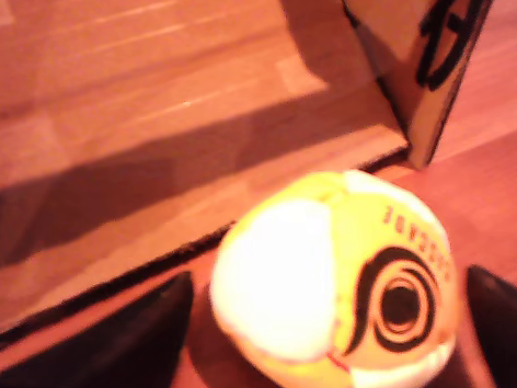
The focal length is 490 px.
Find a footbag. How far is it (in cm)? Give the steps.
Position in the image: (335, 292)
Edges: (266, 199), (422, 385)
Size in pixels = √((422 − 266)² + (385 − 199)²) = 243 px
Actual size ≈ 5.6 cm
Depth = focal length × actual size / size in pixels = 490 × 5.6 / 243 = 11.3 cm
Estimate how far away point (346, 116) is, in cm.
18.1
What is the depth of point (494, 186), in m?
0.178
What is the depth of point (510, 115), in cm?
20.1
